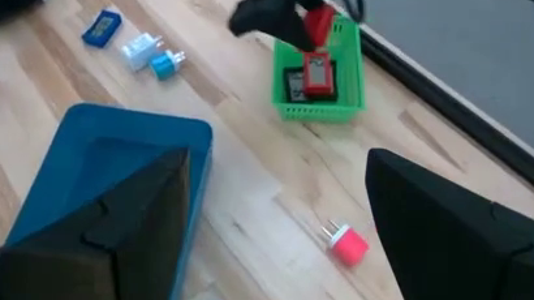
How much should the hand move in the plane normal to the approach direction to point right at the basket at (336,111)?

Right: 10.8 cm and down: 14.9 cm.

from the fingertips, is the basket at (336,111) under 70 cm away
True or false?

True.

